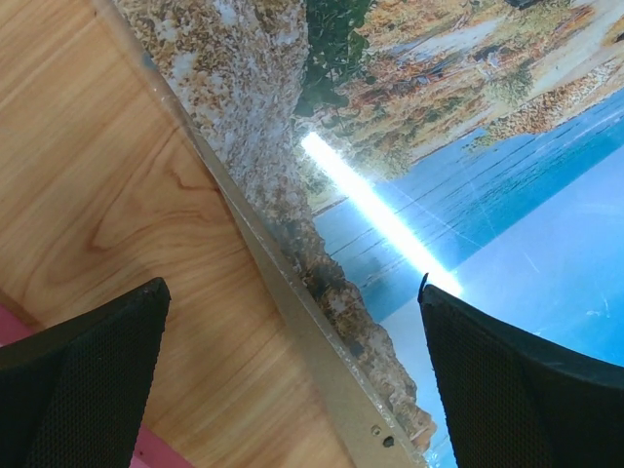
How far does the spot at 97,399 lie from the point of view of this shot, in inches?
approximately 3.8 in
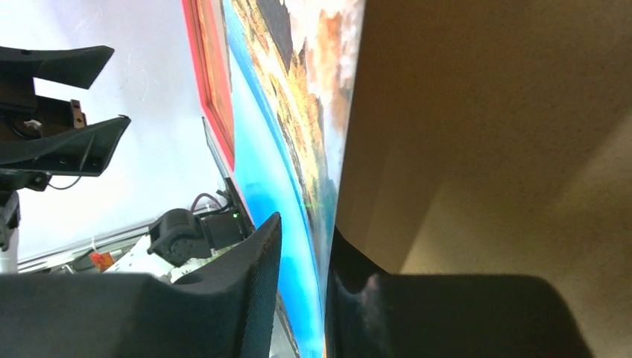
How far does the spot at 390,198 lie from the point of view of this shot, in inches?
approximately 5.9 in
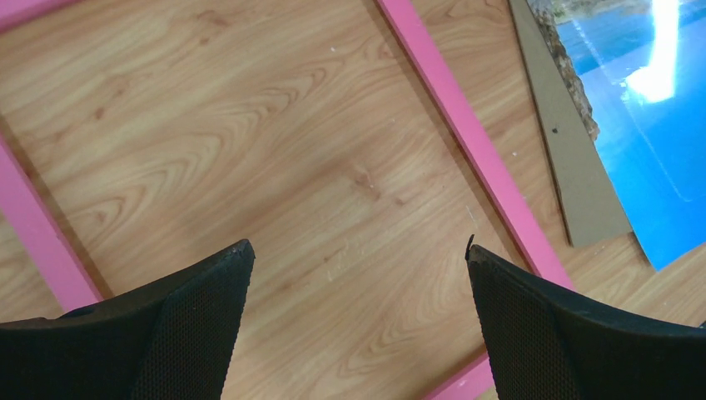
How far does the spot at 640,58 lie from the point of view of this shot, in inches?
approximately 13.7 in
